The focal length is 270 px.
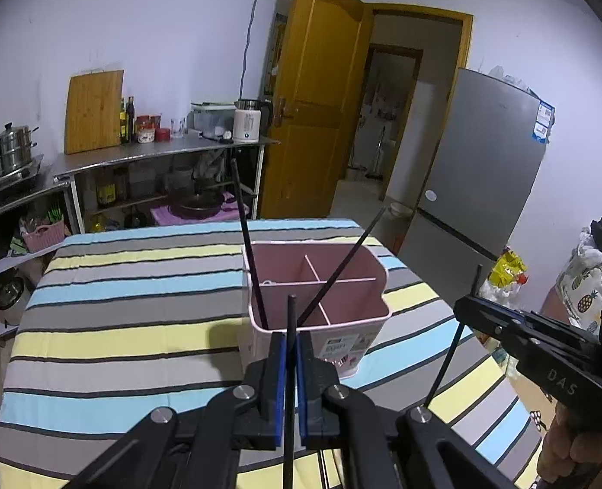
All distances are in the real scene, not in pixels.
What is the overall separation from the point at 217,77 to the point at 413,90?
2.208 m

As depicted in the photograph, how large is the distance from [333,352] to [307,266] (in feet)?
0.319

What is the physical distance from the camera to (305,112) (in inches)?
63.14

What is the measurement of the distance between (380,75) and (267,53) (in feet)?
7.695

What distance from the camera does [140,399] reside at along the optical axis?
0.214 meters

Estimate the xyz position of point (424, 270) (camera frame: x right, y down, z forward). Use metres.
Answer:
(0.642, 0.124, 1.269)

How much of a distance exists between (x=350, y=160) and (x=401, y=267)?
3.334 m

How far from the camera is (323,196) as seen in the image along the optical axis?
7.324 ft

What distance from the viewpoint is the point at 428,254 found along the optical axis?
1.238m

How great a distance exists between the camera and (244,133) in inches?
50.67

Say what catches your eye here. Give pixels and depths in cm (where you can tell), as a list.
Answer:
- steamer pot (12, 151)
- black chopstick (289, 406)
- steel counter (163, 146): 110.3 cm
- yellow door (315, 103): 162.1 cm
- grey fridge (479, 168): 94.9 cm
- pink divided utensil holder (362, 332): 25.6 cm

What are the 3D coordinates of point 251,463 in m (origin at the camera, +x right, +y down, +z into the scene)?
(-0.046, 0.210, 0.190)

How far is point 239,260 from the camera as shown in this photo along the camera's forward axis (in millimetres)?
463

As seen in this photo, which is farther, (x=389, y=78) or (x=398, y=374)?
(x=389, y=78)

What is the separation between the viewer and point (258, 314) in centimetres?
24.2

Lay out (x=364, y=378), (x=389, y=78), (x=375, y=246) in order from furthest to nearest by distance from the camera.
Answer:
(x=389, y=78), (x=375, y=246), (x=364, y=378)

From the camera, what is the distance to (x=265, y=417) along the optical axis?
2.62 inches

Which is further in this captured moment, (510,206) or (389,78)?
(389,78)
